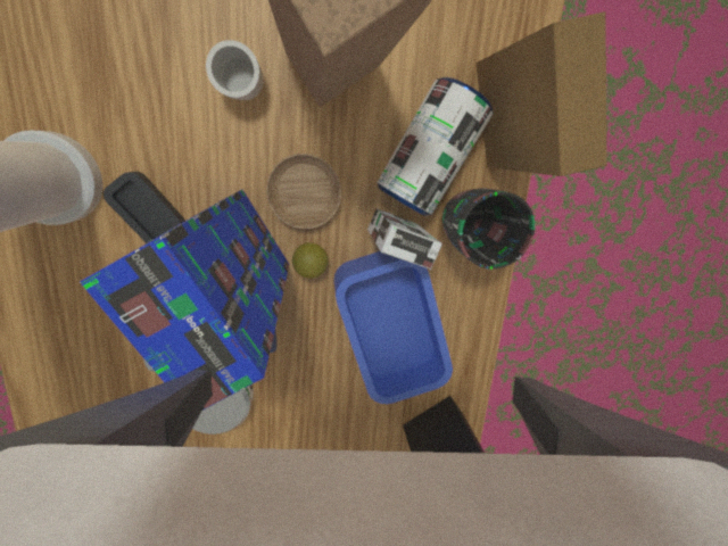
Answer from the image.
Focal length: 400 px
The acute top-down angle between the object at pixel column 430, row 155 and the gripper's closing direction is 61 degrees.
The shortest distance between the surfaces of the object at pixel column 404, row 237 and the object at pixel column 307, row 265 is 5.3cm.
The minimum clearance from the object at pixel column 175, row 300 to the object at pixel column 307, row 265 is 0.6cm.
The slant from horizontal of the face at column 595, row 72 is 0 degrees.
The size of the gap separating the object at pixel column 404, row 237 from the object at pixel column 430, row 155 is 1.3cm.
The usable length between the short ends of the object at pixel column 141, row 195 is 6.1cm.
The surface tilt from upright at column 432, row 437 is 0 degrees.
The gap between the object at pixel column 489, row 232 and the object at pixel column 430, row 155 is 1.1cm.
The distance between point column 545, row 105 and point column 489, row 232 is 15.9cm.
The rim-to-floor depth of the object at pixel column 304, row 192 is 1.5cm.
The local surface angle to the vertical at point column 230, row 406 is 90 degrees.
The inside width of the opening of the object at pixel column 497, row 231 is 6.9cm.
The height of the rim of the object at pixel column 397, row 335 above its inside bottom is 4.5cm.
